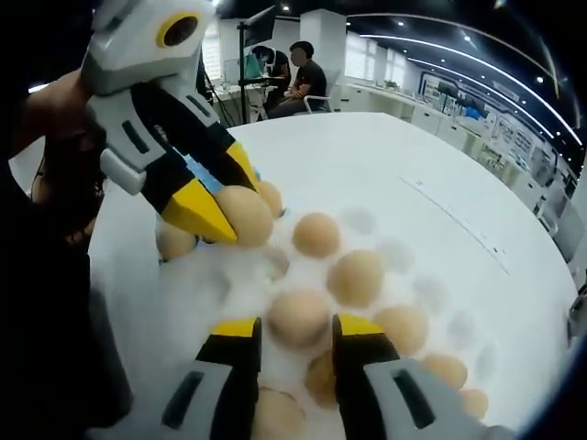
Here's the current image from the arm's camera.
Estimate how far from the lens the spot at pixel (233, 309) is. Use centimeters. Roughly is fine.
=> The camera is 13 centimeters from the spot at pixel (233, 309).
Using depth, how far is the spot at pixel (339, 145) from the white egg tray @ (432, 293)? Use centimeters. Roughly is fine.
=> roughly 38 centimeters
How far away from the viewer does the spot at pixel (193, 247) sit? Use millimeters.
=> About 161 millimeters.
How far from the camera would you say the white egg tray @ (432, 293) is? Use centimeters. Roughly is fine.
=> 13 centimeters from the camera.
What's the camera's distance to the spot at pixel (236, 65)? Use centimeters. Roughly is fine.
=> Somewhere near 264 centimeters.
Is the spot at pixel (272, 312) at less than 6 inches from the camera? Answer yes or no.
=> yes
